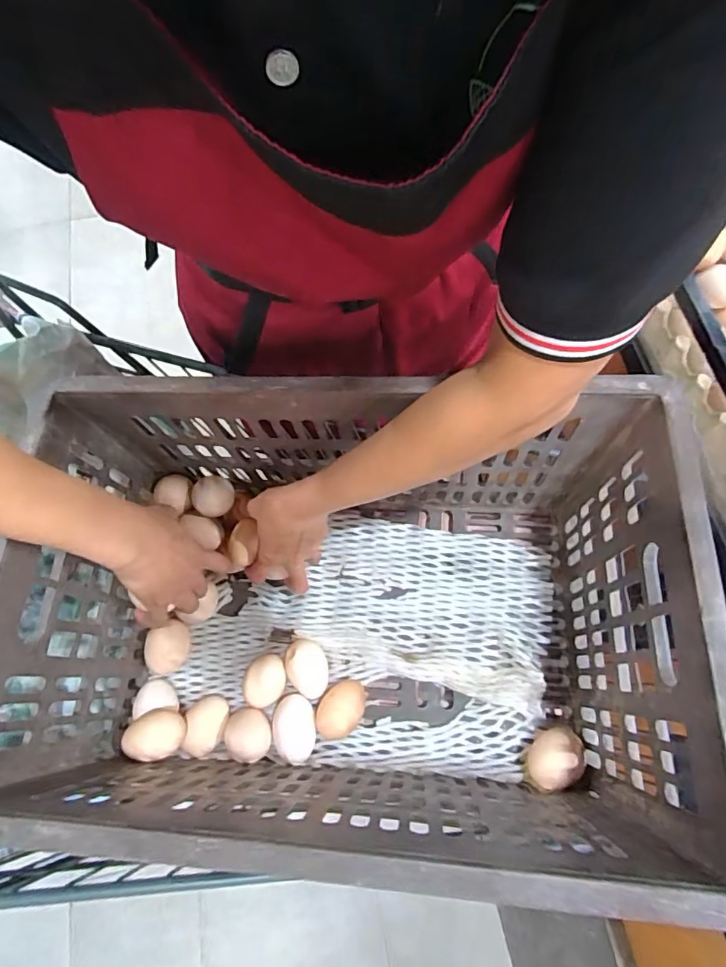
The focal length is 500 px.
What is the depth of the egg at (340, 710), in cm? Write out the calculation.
Edges: (341, 680), (341, 739)
True size ≈ 5.7 cm
Size in the image = 739 − 680 = 59 px
Distance from the camera = focal length × true size / size in the image = 500 × 5.7 / 59 = 48.3 cm
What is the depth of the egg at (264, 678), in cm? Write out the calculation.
Edges: (264, 654), (264, 709)
True size ≈ 5.4 cm
Size in the image = 709 − 654 = 55 px
Distance from the camera = focal length × true size / size in the image = 500 × 5.4 / 55 = 49.1 cm
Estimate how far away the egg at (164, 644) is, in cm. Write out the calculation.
Edges: (169, 620), (169, 675)
True size ≈ 5.6 cm
Size in the image = 675 − 620 = 55 px
Distance from the camera = focal length × true size / size in the image = 500 × 5.6 / 55 = 50.9 cm
